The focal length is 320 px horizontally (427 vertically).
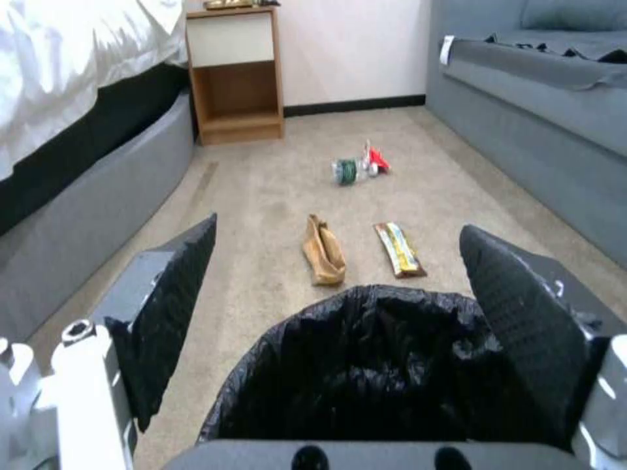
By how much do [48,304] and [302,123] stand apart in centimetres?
130.3

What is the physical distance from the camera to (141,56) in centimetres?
101.8

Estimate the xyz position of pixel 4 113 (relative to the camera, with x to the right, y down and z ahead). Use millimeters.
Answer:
(-501, -148, 510)

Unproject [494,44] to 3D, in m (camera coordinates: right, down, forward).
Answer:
(0.635, -0.502, 1.108)

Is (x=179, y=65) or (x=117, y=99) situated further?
(x=179, y=65)

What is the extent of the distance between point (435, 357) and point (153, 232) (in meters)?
0.93

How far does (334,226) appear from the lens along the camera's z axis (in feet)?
3.05

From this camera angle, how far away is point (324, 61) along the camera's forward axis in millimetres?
1760

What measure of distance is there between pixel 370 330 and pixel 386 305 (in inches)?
0.86

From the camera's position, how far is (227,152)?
1.46 metres

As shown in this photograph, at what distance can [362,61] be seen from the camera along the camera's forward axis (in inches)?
69.68

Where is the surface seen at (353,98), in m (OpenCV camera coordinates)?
(0.228, -0.595, 1.839)

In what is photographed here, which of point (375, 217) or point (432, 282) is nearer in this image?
point (432, 282)

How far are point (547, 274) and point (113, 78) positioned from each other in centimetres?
106.5

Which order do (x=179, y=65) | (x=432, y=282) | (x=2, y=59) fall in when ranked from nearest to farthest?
(x=2, y=59) → (x=432, y=282) → (x=179, y=65)

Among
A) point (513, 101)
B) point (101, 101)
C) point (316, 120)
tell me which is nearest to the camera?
point (101, 101)

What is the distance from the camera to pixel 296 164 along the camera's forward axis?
1.31 m

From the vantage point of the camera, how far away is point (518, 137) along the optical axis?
1.02m

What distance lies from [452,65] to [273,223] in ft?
3.34

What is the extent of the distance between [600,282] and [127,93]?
133.2 cm

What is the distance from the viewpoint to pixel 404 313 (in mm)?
264

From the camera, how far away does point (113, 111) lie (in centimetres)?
91.0

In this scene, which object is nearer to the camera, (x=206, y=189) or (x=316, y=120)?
(x=206, y=189)
